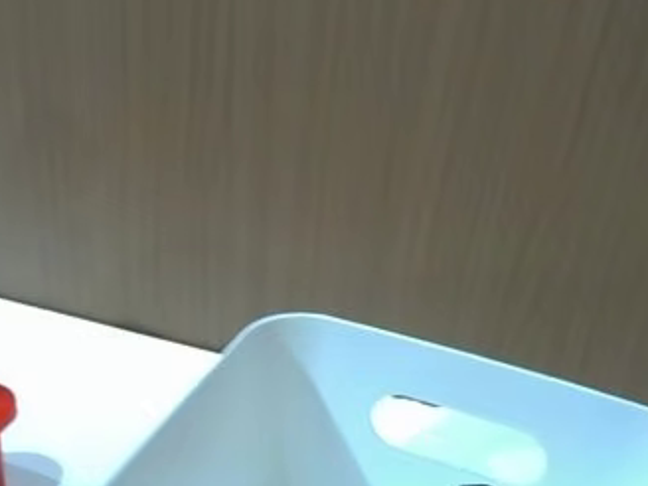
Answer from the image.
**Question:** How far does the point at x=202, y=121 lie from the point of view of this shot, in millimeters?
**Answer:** The camera is 453 millimeters from the point at x=202, y=121.

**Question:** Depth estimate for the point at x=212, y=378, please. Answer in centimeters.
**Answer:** The camera is 31.2 centimeters from the point at x=212, y=378.

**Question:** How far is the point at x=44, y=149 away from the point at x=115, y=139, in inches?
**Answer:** Looks like 2.1 inches.

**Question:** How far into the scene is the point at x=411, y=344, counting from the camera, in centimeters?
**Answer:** 34.4 centimeters, roughly.

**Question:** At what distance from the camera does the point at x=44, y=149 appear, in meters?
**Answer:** About 0.489 meters.

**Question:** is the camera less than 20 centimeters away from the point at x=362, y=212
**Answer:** no

